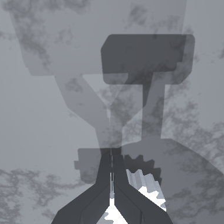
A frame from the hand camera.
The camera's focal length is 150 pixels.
Check whether the spot at 42,179 lies at a greater depth than the spot at 74,122.
Answer: yep
Is the spot at 25,218 farther from the camera than the spot at 12,176, or is it the other way around?
Answer: spot at 25,218
Say the depth of the spot at 23,147. (in metres)
Answer: 0.124
Work out how far the spot at 175,53 is from the camera's viewpoint. (in metres)
Answer: 0.100
